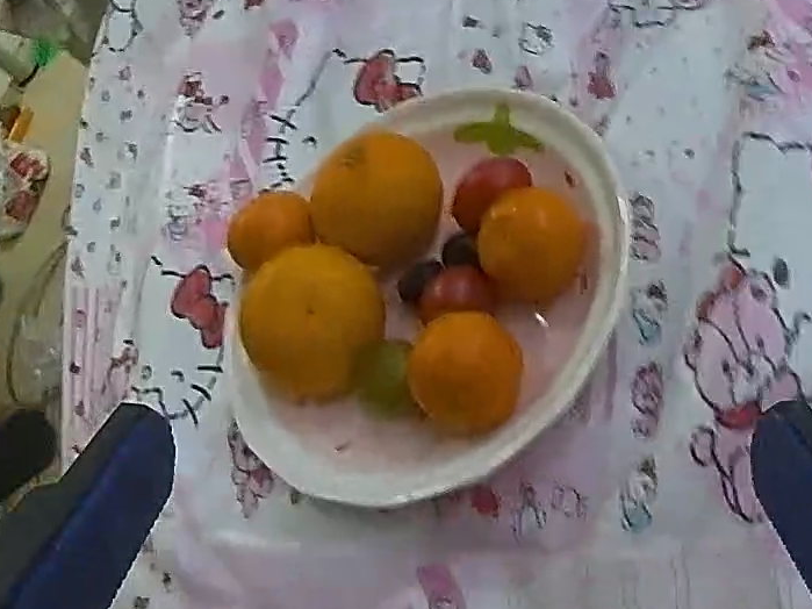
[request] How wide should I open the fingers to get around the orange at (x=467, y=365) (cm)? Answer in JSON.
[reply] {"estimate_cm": 4.2}
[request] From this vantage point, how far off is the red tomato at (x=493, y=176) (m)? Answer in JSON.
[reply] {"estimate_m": 0.307}
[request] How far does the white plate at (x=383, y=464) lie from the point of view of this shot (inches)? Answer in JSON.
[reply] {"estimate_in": 10.7}
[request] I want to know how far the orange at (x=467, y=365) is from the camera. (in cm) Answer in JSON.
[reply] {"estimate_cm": 25.2}
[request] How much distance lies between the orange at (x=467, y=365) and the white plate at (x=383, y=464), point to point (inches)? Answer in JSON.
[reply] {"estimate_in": 2.4}
